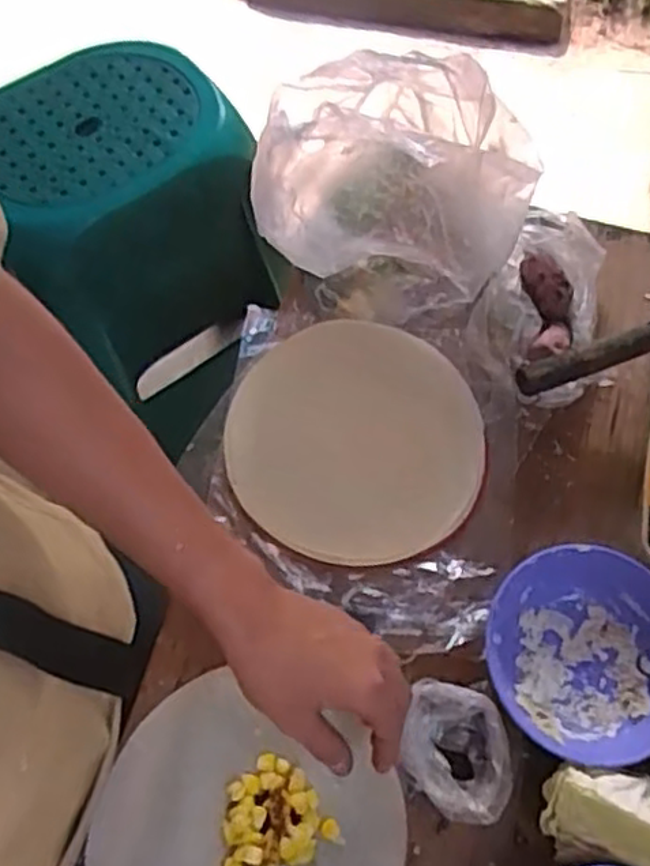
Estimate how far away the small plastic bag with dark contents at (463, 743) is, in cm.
55.0
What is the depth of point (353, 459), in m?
0.656
